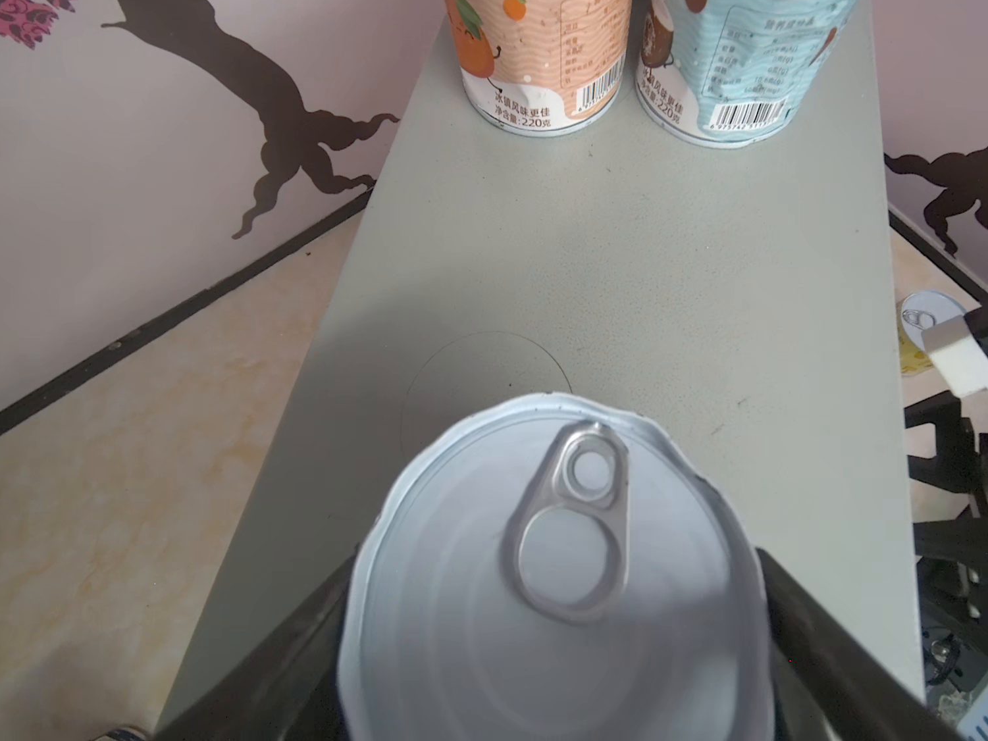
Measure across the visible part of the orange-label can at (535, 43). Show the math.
True size ≈ 6.9 cm
Edge pixels: (454, 43), (627, 43)
Size in pixels = 627 - 454 = 173 px
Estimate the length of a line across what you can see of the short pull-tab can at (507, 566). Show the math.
True size ≈ 7.2 cm
Edge pixels: (355, 566), (760, 566)
Size in pixels = 760 - 355 = 405 px
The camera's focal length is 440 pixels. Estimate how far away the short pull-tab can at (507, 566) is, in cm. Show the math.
Depth = focal length · true size / size in pixels = 440 · 7.2 / 405 = 7.8 cm
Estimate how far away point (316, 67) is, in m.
0.499
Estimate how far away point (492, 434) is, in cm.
8.8
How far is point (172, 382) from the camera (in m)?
0.522
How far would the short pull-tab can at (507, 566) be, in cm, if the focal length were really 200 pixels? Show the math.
Depth = focal length · true size / size in pixels = 200 · 7.2 / 405 = 3.6 cm
